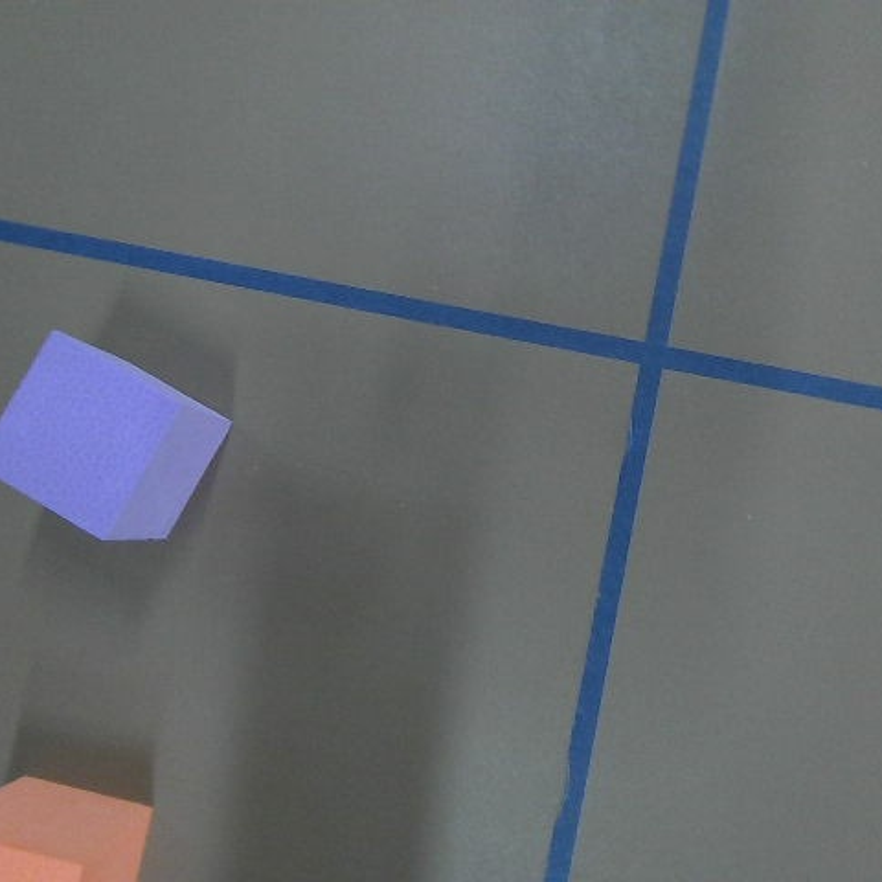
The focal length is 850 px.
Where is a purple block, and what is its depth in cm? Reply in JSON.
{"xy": [94, 440], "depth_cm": 32.8}
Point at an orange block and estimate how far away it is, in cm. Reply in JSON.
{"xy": [33, 831], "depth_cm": 33.0}
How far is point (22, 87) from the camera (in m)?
0.41
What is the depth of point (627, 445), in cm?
38.2
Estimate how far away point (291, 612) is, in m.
0.38
